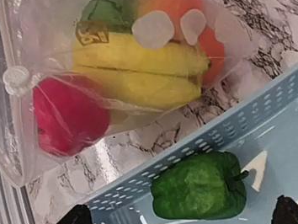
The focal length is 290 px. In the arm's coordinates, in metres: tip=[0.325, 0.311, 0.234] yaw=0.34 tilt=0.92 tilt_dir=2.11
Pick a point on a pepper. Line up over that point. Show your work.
Pepper: at (200, 187)
Where the gripper would land: (224, 206)
Offset right in the image ≈ -0.021 m
Offset up in the image ≈ 0.018 m
Image right, in the arm's axes = (cos(yaw), sin(yaw)) = (cos(0.34), sin(0.34)) = (0.943, 0.333)
Image up, in the arm's axes = (-sin(yaw), cos(yaw)) = (-0.333, 0.943)
Move = offset right * image right + offset up * image up = -0.021 * (0.943, 0.333) + 0.018 * (-0.333, 0.943) = (-0.026, 0.010) m
New position = tip + move = (0.325, 0.311) + (-0.026, 0.010) = (0.299, 0.321) m
Length of the move = sqrt((-0.026)^2 + 0.010^2) = 0.028 m
Already lined up (within 0.02 m)? 0.028 >= 0.02, so no
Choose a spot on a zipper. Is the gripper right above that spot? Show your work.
Zipper: at (17, 80)
Where the gripper would land: (224, 206)
Offset right in the image ≈ -0.089 m
Offset up in the image ≈ 0.064 m
Image right, in the arm's axes = (cos(yaw), sin(yaw)) = (cos(0.34), sin(0.34)) = (0.943, 0.333)
Image up, in the arm's axes = (-sin(yaw), cos(yaw)) = (-0.333, 0.943)
Move = offset right * image right + offset up * image up = -0.089 * (0.943, 0.333) + 0.064 * (-0.333, 0.943) = (-0.105, 0.031) m
New position = tip + move = (0.325, 0.311) + (-0.105, 0.031) = (0.220, 0.342) m
Length of the move = sqrt((-0.105)^2 + 0.031^2) = 0.109 m
Lined up (within 0.02 m)? 0.109 >= 0.02, so no
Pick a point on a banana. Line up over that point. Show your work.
Banana: at (137, 67)
Where the gripper would land: (224, 206)
Offset right in the image ≈ -0.054 m
Offset up in the image ≈ 0.106 m
Image right, in the arm's axes = (cos(yaw), sin(yaw)) = (cos(0.34), sin(0.34)) = (0.943, 0.333)
Image up, in the arm's axes = (-sin(yaw), cos(yaw)) = (-0.333, 0.943)
Move = offset right * image right + offset up * image up = -0.054 * (0.943, 0.333) + 0.106 * (-0.333, 0.943) = (-0.086, 0.082) m
New position = tip + move = (0.325, 0.311) + (-0.086, 0.082) = (0.239, 0.393) m
Length of the move = sqrt((-0.086)^2 + 0.082^2) = 0.119 m
Already lined up (within 0.02 m)? 0.119 >= 0.02, so no
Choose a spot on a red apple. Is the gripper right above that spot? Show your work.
Red apple: at (67, 113)
Where the gripper would land: (224, 206)
Offset right in the image ≈ -0.108 m
Offset up in the image ≈ 0.070 m
Image right, in the arm's axes = (cos(yaw), sin(yaw)) = (cos(0.34), sin(0.34)) = (0.943, 0.333)
Image up, in the arm's axes = (-sin(yaw), cos(yaw)) = (-0.333, 0.943)
Move = offset right * image right + offset up * image up = -0.108 * (0.943, 0.333) + 0.070 * (-0.333, 0.943) = (-0.125, 0.030) m
New position = tip + move = (0.325, 0.311) + (-0.125, 0.030) = (0.200, 0.341) m
Length of the move = sqrt((-0.125)^2 + 0.030^2) = 0.129 m
Lined up (within 0.02 m)? 0.129 >= 0.02, so no
